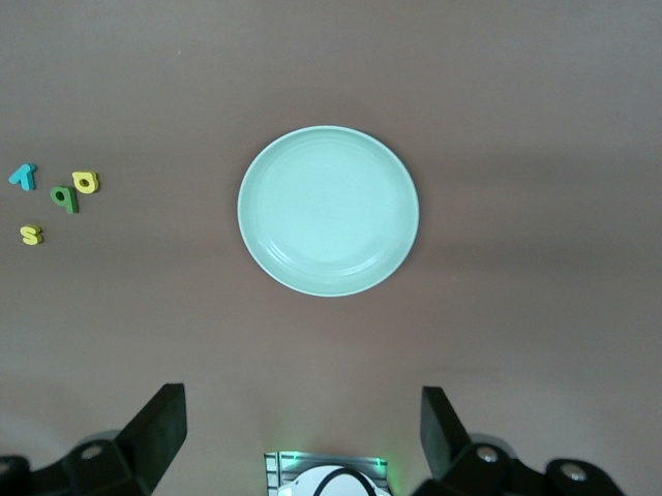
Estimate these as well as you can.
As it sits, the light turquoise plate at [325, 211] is 20 millimeters tall.
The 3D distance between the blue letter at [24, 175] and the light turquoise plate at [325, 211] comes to 350 millimeters.
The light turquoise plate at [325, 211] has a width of 198 millimeters.
